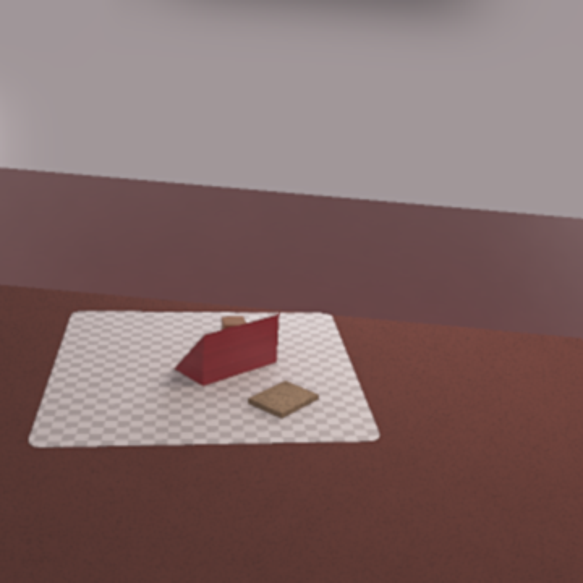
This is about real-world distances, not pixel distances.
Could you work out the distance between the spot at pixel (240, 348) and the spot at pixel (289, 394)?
10.0 cm.
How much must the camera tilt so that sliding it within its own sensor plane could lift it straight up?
20 deg.
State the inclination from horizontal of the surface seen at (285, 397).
0 deg.
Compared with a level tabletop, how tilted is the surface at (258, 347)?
90 deg.
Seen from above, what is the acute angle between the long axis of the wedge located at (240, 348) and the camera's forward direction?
47 deg.
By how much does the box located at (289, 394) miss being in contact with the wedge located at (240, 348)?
6.2 cm.
